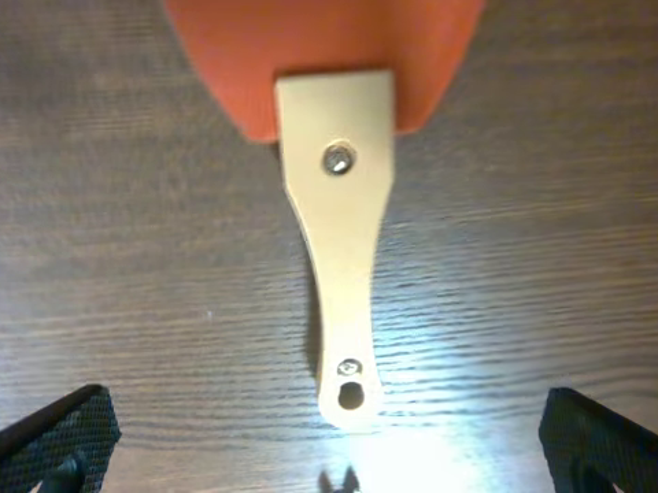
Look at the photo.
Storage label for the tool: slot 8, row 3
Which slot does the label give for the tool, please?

Slot 8

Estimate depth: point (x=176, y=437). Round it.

Approximately 18 cm.

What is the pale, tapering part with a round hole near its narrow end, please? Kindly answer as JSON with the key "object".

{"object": "handle"}

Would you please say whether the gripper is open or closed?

The gripper is open.

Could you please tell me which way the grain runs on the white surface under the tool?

Side to side, but the surface is dark brown.

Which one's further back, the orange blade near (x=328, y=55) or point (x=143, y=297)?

The farther one is point (x=143, y=297).

